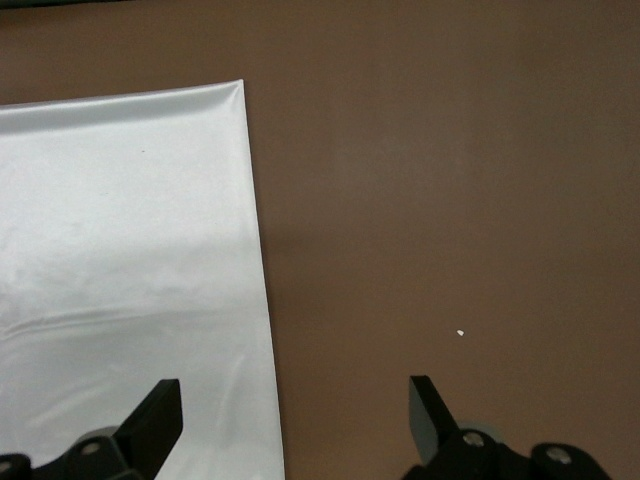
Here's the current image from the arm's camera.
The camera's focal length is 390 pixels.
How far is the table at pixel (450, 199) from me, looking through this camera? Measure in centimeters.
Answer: 57.7cm
